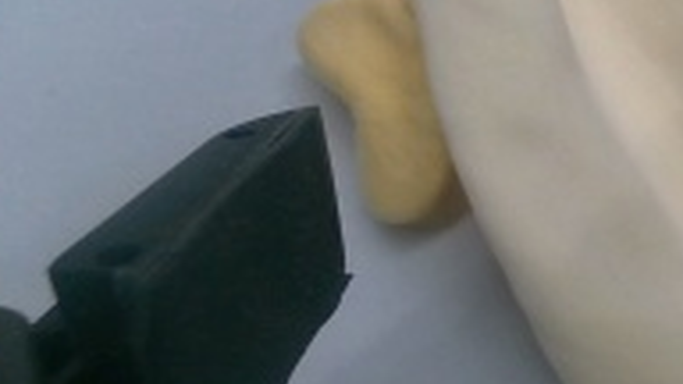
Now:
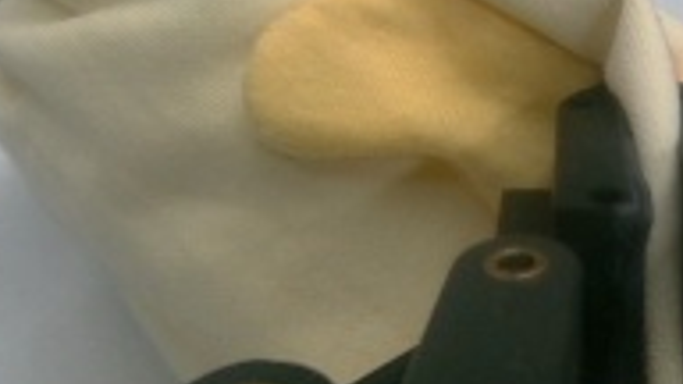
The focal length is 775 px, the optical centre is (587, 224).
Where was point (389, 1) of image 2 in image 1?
out of view
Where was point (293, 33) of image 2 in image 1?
out of view
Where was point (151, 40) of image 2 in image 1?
out of view
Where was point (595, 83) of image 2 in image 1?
out of view
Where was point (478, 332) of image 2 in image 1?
on the gripper
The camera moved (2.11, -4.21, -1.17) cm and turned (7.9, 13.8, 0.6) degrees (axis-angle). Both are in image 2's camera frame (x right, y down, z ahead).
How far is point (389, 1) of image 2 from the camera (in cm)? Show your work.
Match in image 1: out of view, so can't triangulate
Depth by eye ~ 11.9 cm
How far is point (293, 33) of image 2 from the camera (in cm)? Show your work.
Match in image 1: out of view, so can't triangulate
Depth by eye ~ 11.6 cm
